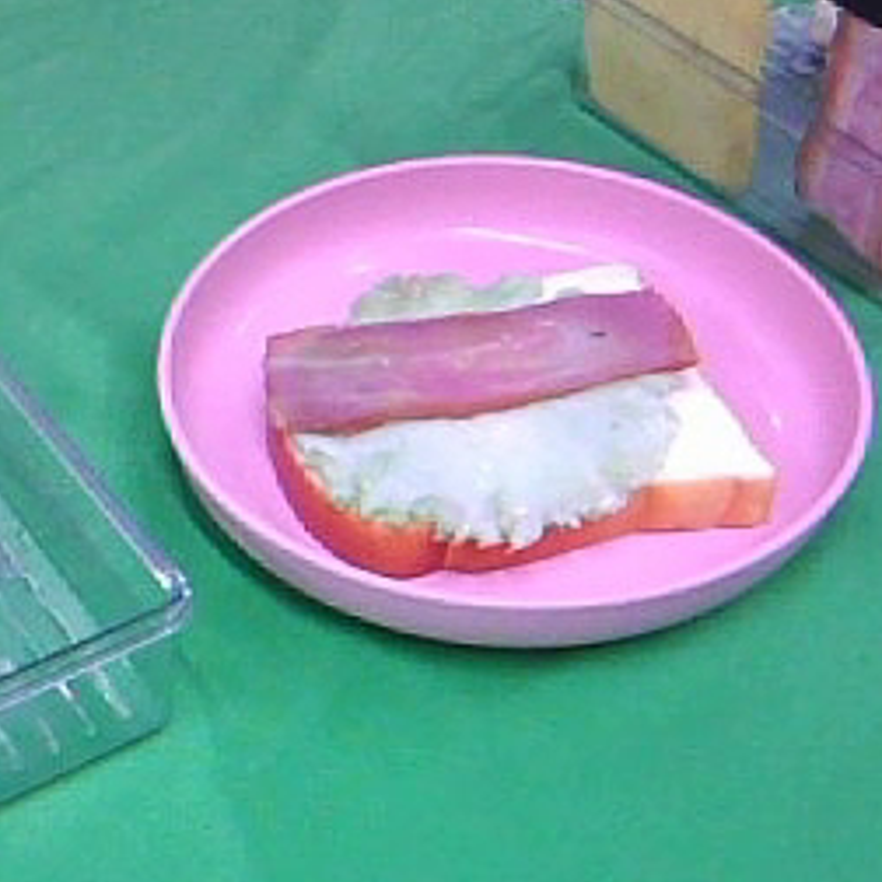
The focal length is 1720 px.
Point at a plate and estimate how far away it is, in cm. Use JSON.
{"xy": [477, 215], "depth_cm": 58.5}
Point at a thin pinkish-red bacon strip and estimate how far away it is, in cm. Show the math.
Position in the image: (337, 379)
Opposite edges: (269, 388), (689, 335)
Size in pixels = sqrt((689 - 269)^2 + (388 - 335)^2) = 423 px
Actual size ≈ 12.6 cm
Distance from the camera = focal length * actual size / size in pixels = 1720 * 12.6 / 423 = 51.2 cm
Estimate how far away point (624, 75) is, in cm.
64.0
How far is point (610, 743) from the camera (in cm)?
46.1
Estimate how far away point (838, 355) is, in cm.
52.2
